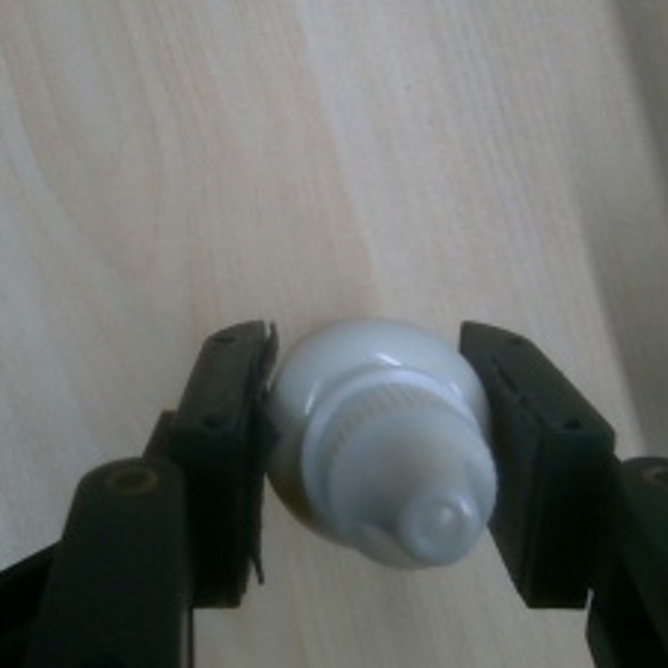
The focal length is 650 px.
Operator: How wide is the small white bottle at (384, 443), so I know how far to open the claw? (Unit: centimeters)
Robot: 2.7 centimetres.
